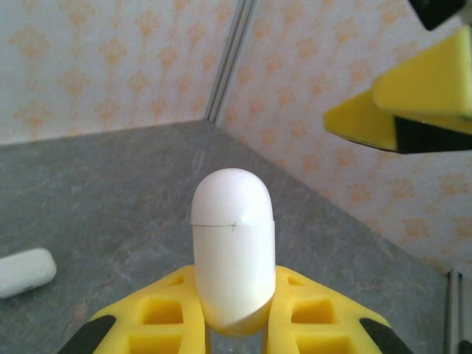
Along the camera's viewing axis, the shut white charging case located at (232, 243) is 2.6 in out.
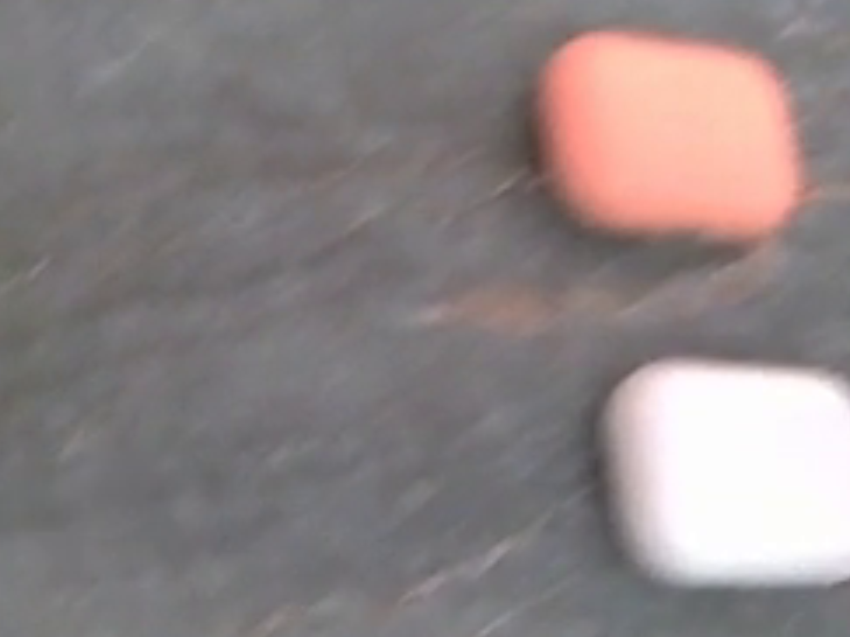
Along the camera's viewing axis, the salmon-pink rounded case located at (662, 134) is 11.5 in out.
